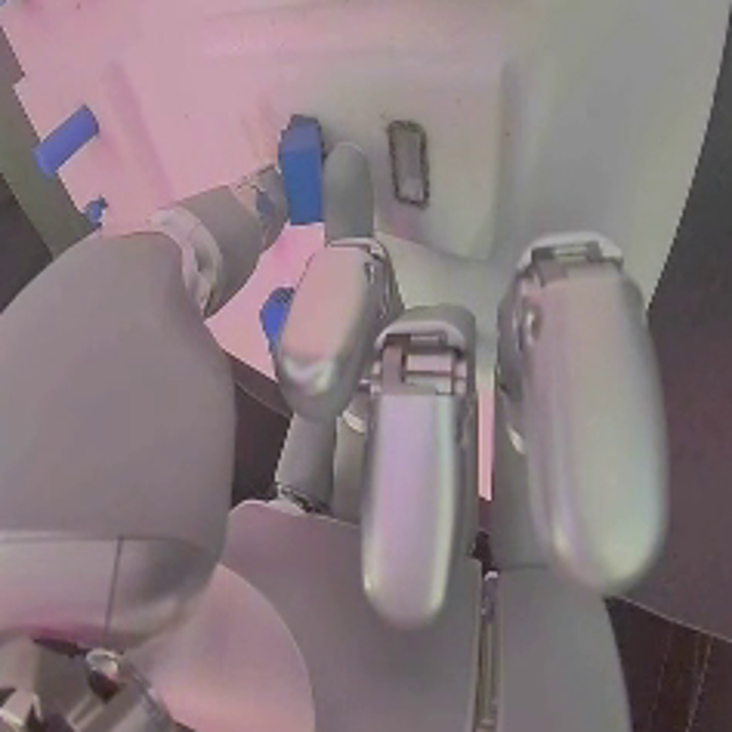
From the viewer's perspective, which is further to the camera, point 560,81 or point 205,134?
point 205,134

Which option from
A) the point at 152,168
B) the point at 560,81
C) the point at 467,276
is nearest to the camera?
the point at 560,81

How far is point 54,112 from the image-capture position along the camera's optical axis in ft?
0.658

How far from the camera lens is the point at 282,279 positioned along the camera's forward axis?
0.215 meters

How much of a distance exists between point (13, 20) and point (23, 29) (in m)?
0.013

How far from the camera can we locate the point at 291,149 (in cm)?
11.5

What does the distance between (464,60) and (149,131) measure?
16.4 centimetres

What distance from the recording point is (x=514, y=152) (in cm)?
10.8

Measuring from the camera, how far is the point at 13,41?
0.184 metres

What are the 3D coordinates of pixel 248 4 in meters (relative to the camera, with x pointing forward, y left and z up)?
(0.101, 0.032, 0.086)

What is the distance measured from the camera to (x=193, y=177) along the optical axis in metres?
0.187

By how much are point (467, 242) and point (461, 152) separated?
2.6 cm

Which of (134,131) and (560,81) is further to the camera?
(134,131)

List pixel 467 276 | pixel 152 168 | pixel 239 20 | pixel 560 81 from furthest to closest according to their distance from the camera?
pixel 152 168 → pixel 467 276 → pixel 239 20 → pixel 560 81

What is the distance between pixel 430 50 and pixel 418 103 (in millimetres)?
12

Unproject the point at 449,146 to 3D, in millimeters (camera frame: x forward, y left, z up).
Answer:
(109, -25, 47)

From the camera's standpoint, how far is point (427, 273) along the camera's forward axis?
0.158 meters

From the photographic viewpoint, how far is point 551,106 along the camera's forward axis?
3.71 inches

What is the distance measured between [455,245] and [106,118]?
18.4cm

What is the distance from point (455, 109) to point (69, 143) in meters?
0.195

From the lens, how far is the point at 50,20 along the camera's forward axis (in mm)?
151

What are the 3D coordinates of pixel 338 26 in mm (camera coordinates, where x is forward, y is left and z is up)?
(101, 5, 75)

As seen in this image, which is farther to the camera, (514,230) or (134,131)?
(134,131)
